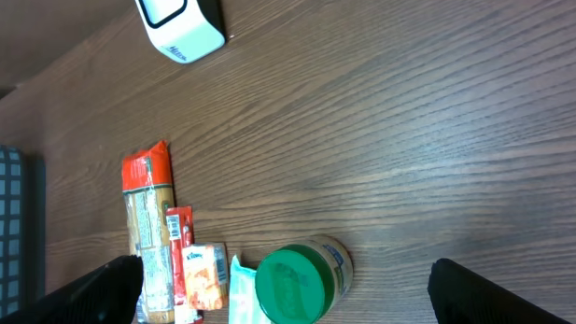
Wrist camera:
Tell me how far it is between the spot at pixel column 215, row 91 and the spot at pixel column 122, row 87. Use inches. Answer in a sentence.
Answer:
The spot at pixel column 215, row 91 and the spot at pixel column 122, row 87 are 8.3 in apart.
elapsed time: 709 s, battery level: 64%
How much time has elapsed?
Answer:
The elapsed time is 709 seconds.
From the jar at column 301, row 282, how far is the spot at pixel column 73, row 127? Use inches. Answer in a sentence.
Answer:
As the crow flies, the jar at column 301, row 282 to the spot at pixel column 73, row 127 is 22.2 in.
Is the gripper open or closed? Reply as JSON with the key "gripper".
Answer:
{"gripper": "open"}
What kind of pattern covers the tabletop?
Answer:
Streaky wood grain
What depth does the camera see the jar at column 301, row 282 at? Use inches. Answer in a sentence.
Answer:
The scene depth at the jar at column 301, row 282 is 9.7 in.
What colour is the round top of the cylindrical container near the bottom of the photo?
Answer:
Green
distance camera the spot at pixel column 122, row 87
Use inches. Answer in a sentence.
Answer:
The spot at pixel column 122, row 87 is at a depth of 20.2 in.
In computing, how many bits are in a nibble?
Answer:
Four bits
